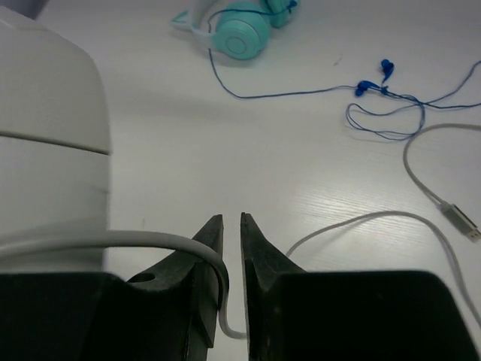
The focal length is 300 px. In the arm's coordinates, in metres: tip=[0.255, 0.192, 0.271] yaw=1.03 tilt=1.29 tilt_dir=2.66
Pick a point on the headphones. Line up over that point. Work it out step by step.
Headphones: at (241, 35)
Going straight down, the gripper lands at: (276, 275)
Gap right in the image ≈ -0.027 m
Gap up in the image ≈ 0.336 m
Image right, in the arm's axes = (cos(yaw), sin(yaw)) = (cos(1.03), sin(1.03)) = (0.515, 0.857)
Image up, in the arm's axes = (-sin(yaw), cos(yaw)) = (-0.857, 0.515)
Move = gap right · image right + gap up · image up = -0.027 · (0.515, 0.857) + 0.336 · (-0.857, 0.515) = (-0.302, 0.150) m
Target = tip + move = (0.255, 0.192) + (-0.302, 0.150) = (-0.047, 0.342) m
Length of the move = √((-0.302)² + 0.150²) = 0.337 m
Lined up before moving (within 0.02 m)? 0.337 ≥ 0.02, so no
